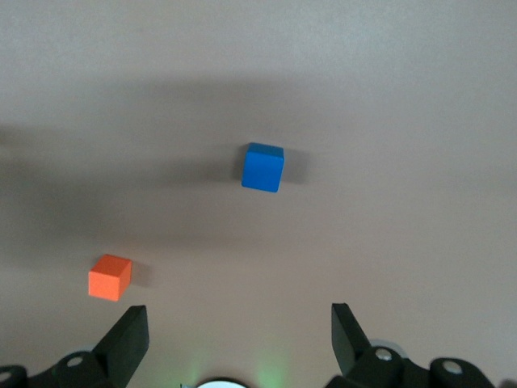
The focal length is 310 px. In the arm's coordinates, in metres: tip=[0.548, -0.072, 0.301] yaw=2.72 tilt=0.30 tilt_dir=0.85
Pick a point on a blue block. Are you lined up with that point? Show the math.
Blue block: at (264, 159)
Spot straight below the gripper: (267, 163)
Offset right in the image ≈ -0.004 m
Offset up in the image ≈ 0.005 m
Image right, in the arm's axes = (cos(yaw), sin(yaw)) = (cos(2.72), sin(2.72)) = (-0.912, 0.409)
Image up, in the arm's axes = (-sin(yaw), cos(yaw)) = (-0.409, -0.912)
Move = offset right × image right + offset up × image up = -0.004 × (-0.912, 0.409) + 0.005 × (-0.409, -0.912) = (0.002, -0.006) m
Goal = tip + move = (0.548, -0.072) + (0.002, -0.006) = (0.550, -0.078) m
Length of the move = √(0.002² + (-0.006)²) = 0.006 m
Lined up (within 0.02 m)? 0.006 < 0.02, so yes
